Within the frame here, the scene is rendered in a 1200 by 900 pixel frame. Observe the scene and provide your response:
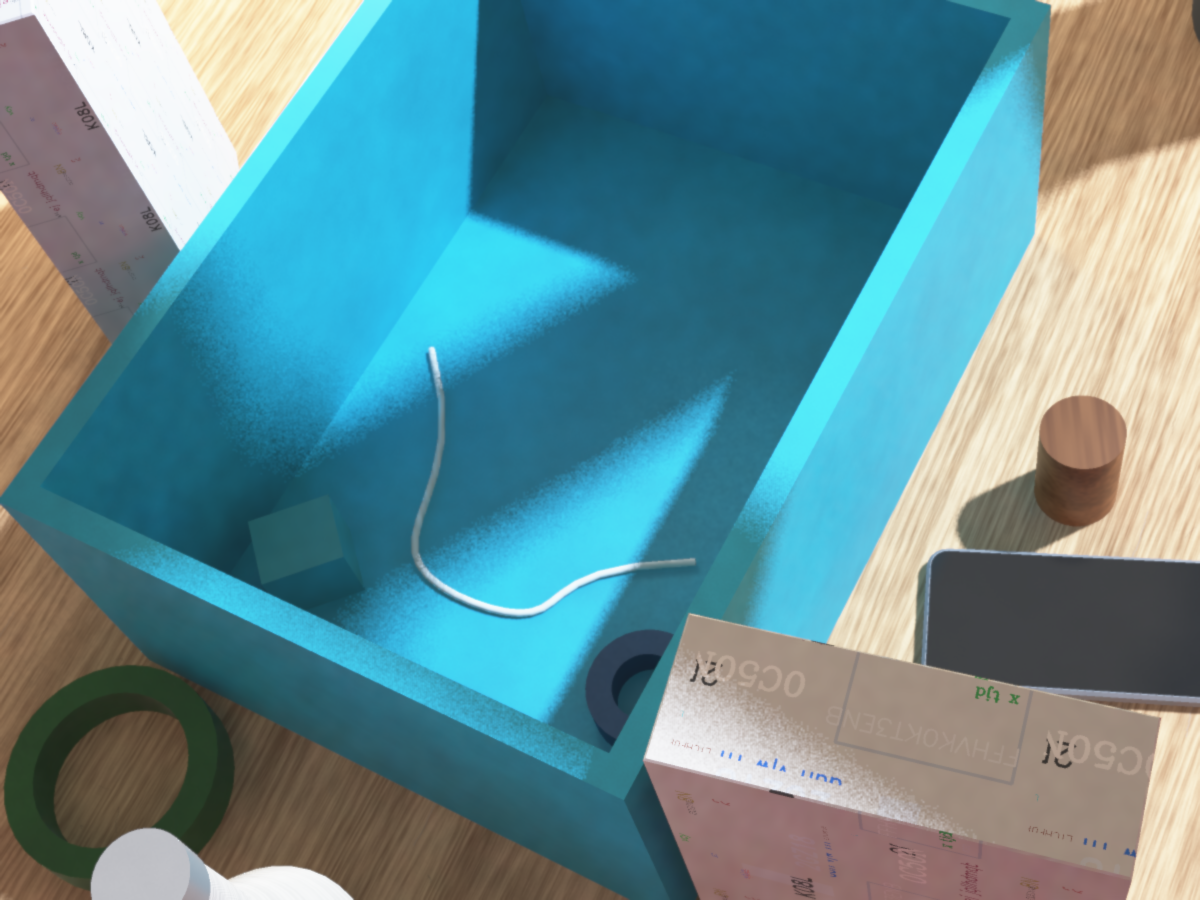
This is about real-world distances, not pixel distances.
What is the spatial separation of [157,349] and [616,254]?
277mm

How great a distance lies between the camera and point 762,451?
0.906 metres

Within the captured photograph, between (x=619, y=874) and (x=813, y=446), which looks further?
(x=619, y=874)

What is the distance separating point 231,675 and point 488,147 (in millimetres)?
336

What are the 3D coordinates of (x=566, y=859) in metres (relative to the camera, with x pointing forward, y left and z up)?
(0.804, 0.015, -0.180)

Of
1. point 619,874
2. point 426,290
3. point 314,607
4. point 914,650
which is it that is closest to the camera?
point 619,874

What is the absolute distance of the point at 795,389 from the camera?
92.1cm

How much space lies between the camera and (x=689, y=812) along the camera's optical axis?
2.132 ft

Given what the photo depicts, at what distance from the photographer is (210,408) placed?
0.854 m

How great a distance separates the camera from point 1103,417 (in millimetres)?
825

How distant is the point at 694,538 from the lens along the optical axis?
0.889 metres

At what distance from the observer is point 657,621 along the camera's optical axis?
0.870 metres

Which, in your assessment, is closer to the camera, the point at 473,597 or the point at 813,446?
the point at 813,446

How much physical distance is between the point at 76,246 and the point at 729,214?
0.345 meters

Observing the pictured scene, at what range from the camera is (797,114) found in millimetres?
939

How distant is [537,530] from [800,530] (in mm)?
200

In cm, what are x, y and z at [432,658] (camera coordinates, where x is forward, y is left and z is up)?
(88.0, 8.1, -10.0)
